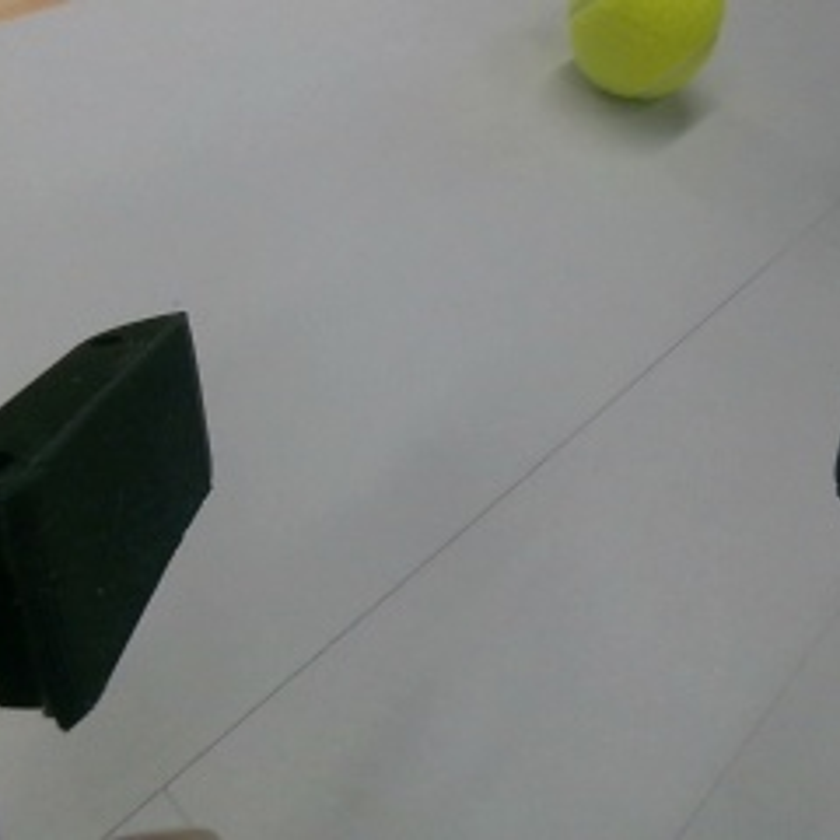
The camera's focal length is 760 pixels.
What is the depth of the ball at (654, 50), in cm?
32.0
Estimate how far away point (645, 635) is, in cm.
20.4
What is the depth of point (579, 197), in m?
0.304
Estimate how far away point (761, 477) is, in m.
0.240
